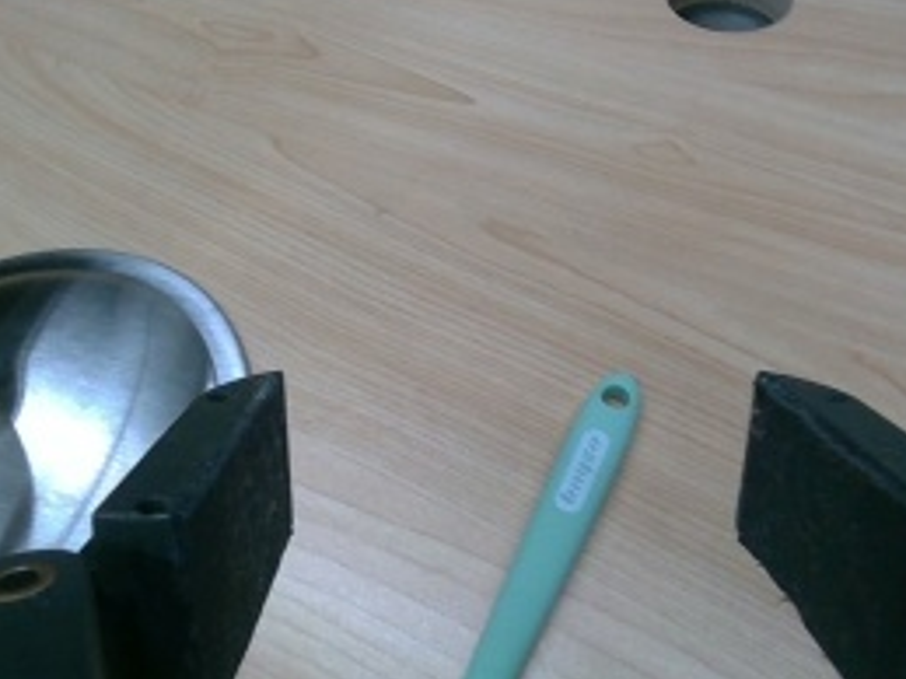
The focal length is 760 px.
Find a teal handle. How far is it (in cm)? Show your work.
Position in the image: (554, 533)
Edge pixels: (504, 575), (558, 599)
Apparent size = sqrt((558 - 504)^2 + (599 - 575)^2) = 59 px
Physical size ≈ 1.4 cm
Depth = focal length * physical size / apparent size = 760 * 1.4 / 59 = 18.0 cm
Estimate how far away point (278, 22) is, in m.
0.321
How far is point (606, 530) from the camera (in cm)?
18.9
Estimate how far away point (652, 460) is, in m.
0.198
